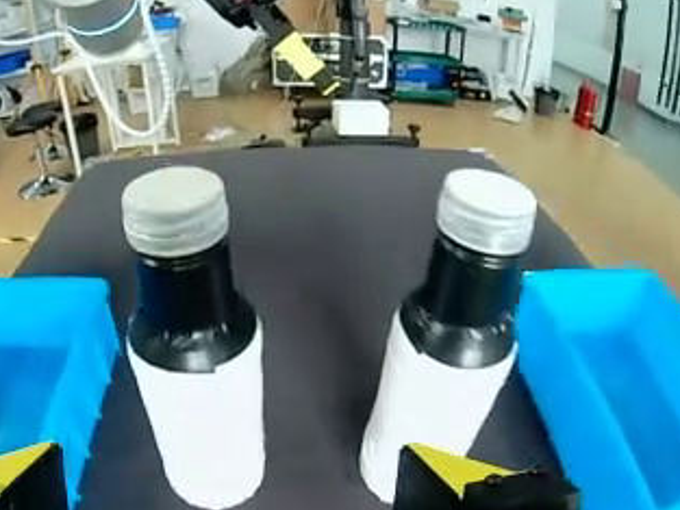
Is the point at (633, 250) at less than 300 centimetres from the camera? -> Yes.
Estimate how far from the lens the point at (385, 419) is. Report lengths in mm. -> Around 236 millimetres.
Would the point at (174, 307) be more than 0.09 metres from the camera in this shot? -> Yes.
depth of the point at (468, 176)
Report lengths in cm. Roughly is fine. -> 19 centimetres.
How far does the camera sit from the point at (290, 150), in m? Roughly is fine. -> Its depth is about 0.72 metres.
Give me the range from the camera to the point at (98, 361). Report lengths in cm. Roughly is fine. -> 29 centimetres.
